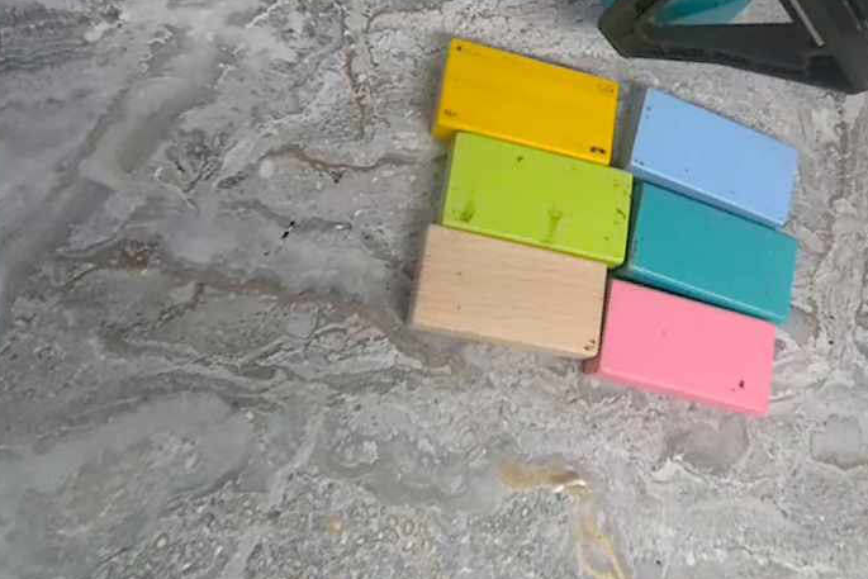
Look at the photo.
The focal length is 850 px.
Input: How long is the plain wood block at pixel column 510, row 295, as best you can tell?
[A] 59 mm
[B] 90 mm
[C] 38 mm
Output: [A]
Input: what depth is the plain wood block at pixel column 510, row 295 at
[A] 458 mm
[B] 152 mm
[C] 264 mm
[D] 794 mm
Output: [C]
